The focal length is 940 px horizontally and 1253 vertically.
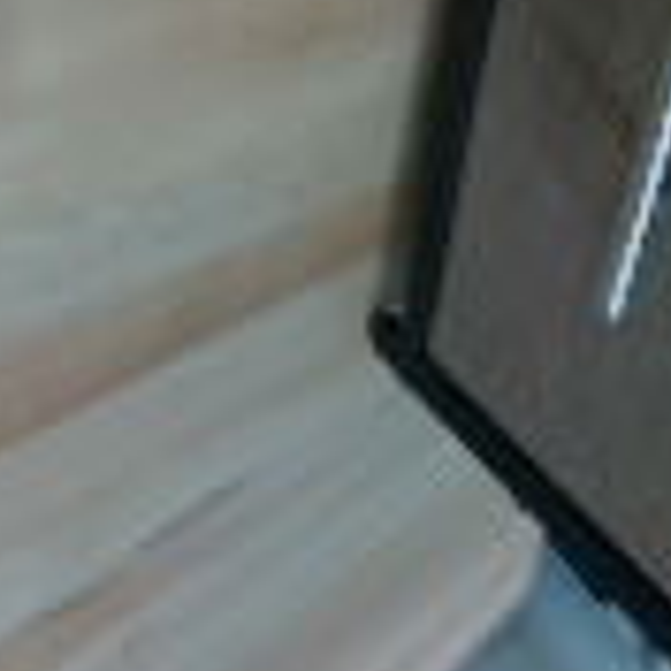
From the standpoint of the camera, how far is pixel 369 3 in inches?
18.49

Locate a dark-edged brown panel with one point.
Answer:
(621,278)

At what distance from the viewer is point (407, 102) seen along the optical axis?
0.520 meters

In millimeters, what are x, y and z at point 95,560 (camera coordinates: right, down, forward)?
(-122, 86, 480)

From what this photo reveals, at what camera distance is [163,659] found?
55.1cm

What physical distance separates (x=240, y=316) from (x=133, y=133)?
0.374 ft

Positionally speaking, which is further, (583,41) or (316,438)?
(316,438)

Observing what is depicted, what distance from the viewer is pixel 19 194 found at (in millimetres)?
371

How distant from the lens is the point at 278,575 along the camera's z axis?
0.608 m

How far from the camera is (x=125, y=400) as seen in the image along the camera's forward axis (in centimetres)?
45.3

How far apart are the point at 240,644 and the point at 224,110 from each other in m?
0.284

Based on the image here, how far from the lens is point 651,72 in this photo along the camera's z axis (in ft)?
1.309

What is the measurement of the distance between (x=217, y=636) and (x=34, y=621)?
0.143m

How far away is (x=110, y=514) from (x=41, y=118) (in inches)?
6.77

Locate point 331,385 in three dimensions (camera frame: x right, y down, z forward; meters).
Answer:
(-0.002, 0.023, 0.575)

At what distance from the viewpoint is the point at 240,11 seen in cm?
41.7
